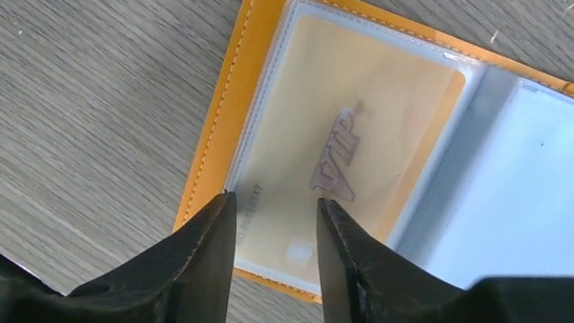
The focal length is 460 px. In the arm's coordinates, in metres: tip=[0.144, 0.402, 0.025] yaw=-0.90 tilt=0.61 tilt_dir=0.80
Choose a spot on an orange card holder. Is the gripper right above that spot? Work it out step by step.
Orange card holder: at (238, 41)
Where the gripper would land: (273, 203)
Offset right in the picture ≈ -0.012 m
Offset up in the picture ≈ 0.053 m
Picture right, in the arm's axes = (cos(yaw), sin(yaw)) = (cos(-0.90), sin(-0.90)) = (0.622, -0.783)
Picture up, in the arm's axes = (-sin(yaw), cos(yaw)) = (0.783, 0.622)
Move = offset right * picture right + offset up * picture up = -0.012 * (0.622, -0.783) + 0.053 * (0.783, 0.622) = (0.034, 0.042) m
Goal = tip + move = (0.144, 0.402) + (0.034, 0.042) = (0.178, 0.444) m
Distance to move = sqrt(0.034^2 + 0.042^2) = 0.054 m
Lined up (within 0.02 m)? 0.054 >= 0.02, so no
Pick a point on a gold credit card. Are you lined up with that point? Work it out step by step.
Gold credit card: at (339, 145)
Where the gripper would land: (273, 203)
Offset right in the picture ≈ 0.020 m
Offset up in the picture ≈ 0.021 m
Picture right, in the arm's axes = (cos(yaw), sin(yaw)) = (cos(-0.90), sin(-0.90)) = (0.622, -0.783)
Picture up, in the arm's axes = (-sin(yaw), cos(yaw)) = (0.783, 0.622)
Move = offset right * picture right + offset up * picture up = 0.020 * (0.622, -0.783) + 0.021 * (0.783, 0.622) = (0.029, -0.003) m
Goal = tip + move = (0.144, 0.402) + (0.029, -0.003) = (0.173, 0.399) m
Distance to move = sqrt(0.029^2 + (-0.003)^2) = 0.029 m
Lined up (within 0.02 m)? 0.029 >= 0.02, so no
